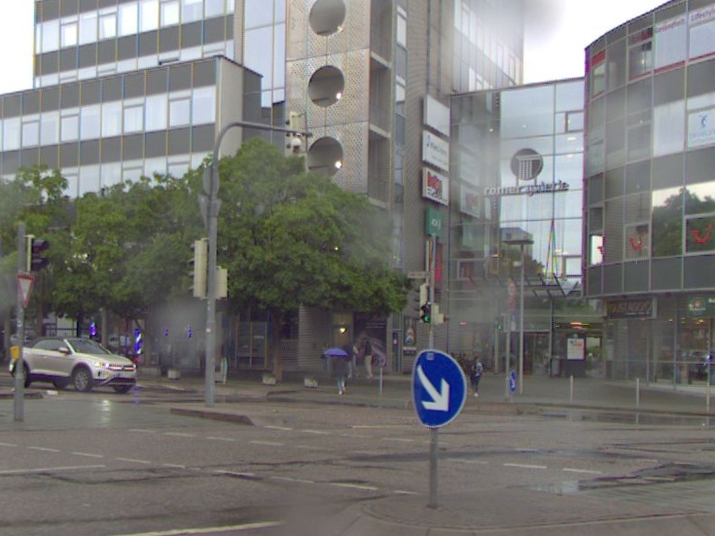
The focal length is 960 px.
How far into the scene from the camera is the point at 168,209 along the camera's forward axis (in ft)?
150

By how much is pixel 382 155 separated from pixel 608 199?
14.8 metres

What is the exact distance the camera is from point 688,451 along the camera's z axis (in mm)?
15072

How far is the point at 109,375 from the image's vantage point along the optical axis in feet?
84.6

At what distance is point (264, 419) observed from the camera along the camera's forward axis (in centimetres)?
1655

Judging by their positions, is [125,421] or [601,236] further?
[601,236]

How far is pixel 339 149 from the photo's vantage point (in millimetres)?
49731

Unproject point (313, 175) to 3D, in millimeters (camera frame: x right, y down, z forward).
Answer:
(-2096, -3956, 43755)

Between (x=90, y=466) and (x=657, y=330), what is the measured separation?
53.1 meters

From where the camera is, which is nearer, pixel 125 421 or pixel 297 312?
pixel 125 421

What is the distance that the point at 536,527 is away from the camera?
7.40 m

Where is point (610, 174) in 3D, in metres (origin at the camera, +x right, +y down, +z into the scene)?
(11.14, -4.00, 48.03)

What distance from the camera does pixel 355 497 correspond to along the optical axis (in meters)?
7.60

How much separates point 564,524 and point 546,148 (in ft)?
171

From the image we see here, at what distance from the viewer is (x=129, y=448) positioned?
1160 centimetres

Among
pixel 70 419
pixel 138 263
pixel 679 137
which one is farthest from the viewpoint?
pixel 679 137

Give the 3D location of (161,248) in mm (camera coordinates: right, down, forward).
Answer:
(-8591, -860, 41623)

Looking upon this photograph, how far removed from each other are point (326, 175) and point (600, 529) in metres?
38.3

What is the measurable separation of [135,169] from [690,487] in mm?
40623

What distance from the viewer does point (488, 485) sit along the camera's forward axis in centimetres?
798

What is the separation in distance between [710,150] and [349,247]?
1507cm

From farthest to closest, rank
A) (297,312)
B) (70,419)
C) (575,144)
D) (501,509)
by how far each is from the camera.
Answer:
1. (575,144)
2. (297,312)
3. (70,419)
4. (501,509)

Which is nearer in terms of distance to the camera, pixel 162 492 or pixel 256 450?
pixel 162 492
